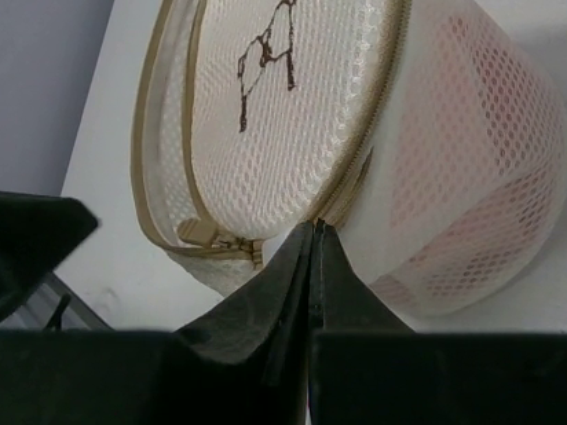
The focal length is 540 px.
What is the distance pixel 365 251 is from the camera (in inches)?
6.92

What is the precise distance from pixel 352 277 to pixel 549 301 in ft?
0.609

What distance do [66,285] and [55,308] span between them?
29 mm

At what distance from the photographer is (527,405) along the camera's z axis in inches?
1.21

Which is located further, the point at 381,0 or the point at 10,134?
the point at 10,134

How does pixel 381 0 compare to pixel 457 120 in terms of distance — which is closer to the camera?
pixel 381 0

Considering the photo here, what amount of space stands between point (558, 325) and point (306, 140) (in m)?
0.162

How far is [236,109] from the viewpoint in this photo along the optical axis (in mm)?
213

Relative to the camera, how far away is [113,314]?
0.574 meters

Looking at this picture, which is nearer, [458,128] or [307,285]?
[307,285]

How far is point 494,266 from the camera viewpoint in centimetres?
24.9

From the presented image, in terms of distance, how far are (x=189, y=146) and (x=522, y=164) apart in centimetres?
14.3

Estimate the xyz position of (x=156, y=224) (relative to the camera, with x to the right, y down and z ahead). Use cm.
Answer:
(-5.4, 0.5, 23.9)

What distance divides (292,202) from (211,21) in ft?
0.374

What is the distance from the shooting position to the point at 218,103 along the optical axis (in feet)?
0.749

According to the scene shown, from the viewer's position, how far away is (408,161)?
0.571 ft

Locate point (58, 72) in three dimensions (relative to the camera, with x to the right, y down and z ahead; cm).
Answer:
(-29.8, -18.7, 73.2)

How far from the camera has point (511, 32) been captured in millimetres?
280

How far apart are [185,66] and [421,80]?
12.8 centimetres

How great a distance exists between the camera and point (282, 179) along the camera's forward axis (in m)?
0.176

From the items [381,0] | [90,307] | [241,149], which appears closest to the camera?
[381,0]

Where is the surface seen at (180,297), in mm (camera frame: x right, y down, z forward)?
(-88, 73, 486)

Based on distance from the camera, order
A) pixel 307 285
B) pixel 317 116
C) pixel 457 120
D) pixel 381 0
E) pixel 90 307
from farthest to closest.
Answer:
pixel 90 307
pixel 457 120
pixel 317 116
pixel 381 0
pixel 307 285
